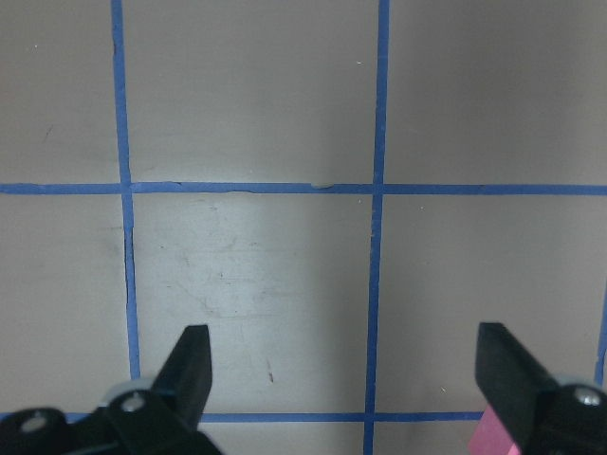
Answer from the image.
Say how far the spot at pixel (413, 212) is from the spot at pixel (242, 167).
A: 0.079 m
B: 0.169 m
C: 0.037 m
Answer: B
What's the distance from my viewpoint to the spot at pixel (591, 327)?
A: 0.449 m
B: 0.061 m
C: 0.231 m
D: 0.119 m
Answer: A
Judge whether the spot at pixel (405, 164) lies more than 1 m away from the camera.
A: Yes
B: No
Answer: B
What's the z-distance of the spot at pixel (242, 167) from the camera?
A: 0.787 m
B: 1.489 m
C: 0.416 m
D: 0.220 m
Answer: C
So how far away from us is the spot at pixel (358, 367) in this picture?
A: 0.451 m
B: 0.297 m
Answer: A
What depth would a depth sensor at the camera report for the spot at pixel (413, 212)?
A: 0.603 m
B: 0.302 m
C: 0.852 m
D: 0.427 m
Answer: D
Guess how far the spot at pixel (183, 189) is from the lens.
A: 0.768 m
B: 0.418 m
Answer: B
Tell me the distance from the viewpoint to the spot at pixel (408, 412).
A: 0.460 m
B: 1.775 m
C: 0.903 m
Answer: A
